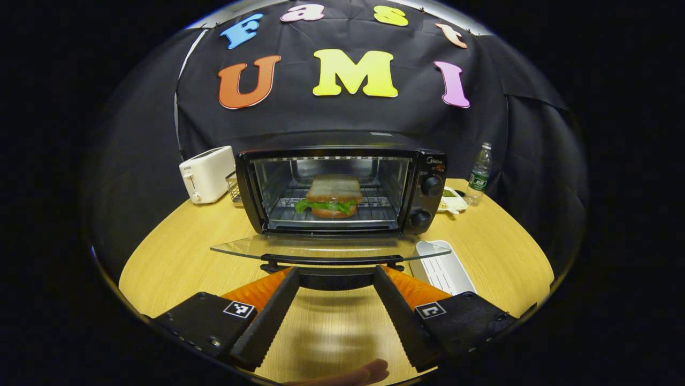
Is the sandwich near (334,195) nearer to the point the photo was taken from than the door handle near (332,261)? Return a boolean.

False

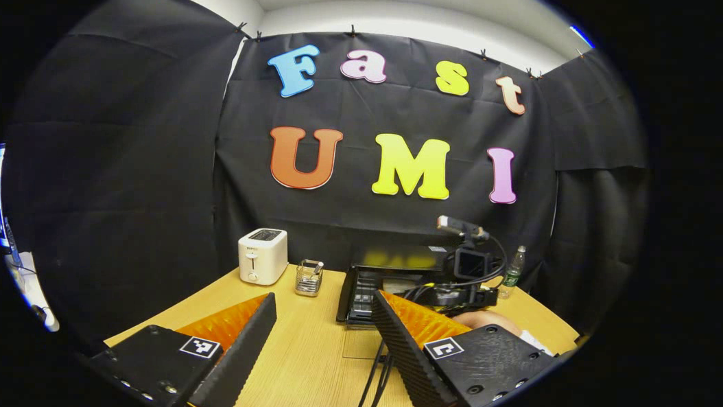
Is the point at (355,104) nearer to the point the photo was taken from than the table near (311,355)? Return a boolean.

False

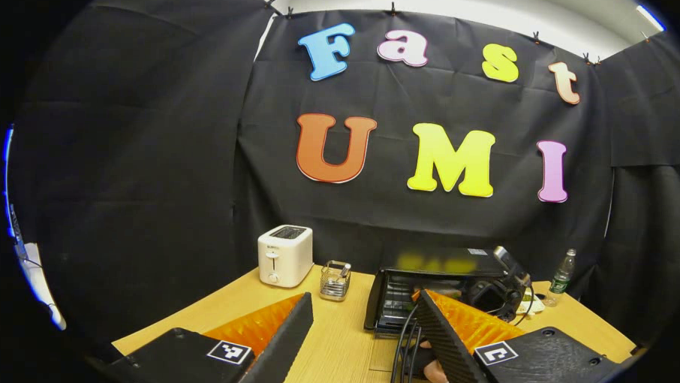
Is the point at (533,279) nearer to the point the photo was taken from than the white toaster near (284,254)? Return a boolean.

False

